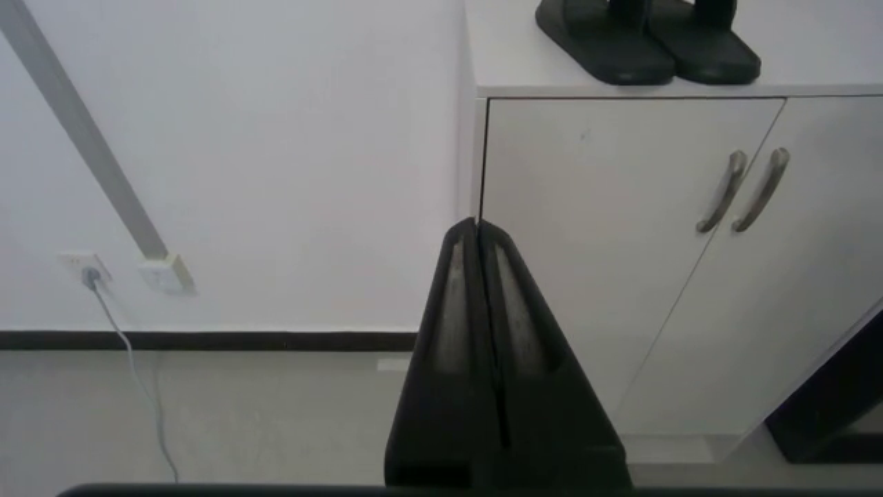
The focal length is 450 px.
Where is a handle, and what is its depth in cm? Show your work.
Position in the image: (737, 158)
Endpoints: (705, 232), (743, 153)
Span in pixels = √((743 - 705)² + (232 - 153)²) = 88 px
True span ≈ 7.2 cm
Depth = focal length · true span / span in pixels = 450 · 7.2 / 88 = 36.8 cm
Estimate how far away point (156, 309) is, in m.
0.828
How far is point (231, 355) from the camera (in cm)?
89.7
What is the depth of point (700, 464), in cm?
78.9
